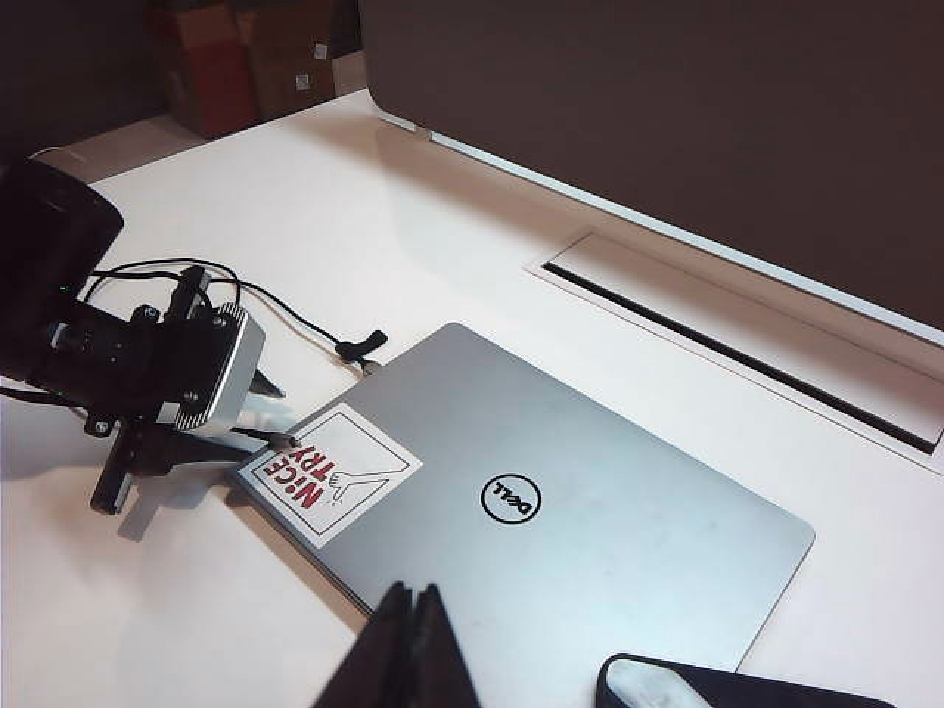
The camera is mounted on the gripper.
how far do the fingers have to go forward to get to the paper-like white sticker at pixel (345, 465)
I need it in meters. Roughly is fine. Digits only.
0.29

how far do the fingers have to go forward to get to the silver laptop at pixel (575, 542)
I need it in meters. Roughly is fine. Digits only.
0.24

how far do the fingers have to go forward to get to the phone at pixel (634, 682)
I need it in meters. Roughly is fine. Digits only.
0.15

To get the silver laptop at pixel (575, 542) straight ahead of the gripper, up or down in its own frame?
down

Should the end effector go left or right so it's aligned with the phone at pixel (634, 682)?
right

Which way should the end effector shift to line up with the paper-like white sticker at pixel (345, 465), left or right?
left

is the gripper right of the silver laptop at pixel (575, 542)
no

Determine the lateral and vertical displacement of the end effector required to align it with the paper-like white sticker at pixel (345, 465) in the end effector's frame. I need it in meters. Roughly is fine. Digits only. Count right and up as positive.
[-0.09, -0.23]

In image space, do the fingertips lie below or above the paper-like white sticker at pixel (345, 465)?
below

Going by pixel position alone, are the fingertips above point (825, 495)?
no

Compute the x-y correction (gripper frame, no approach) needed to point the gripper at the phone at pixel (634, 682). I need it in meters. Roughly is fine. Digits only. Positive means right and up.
[0.09, -0.25]

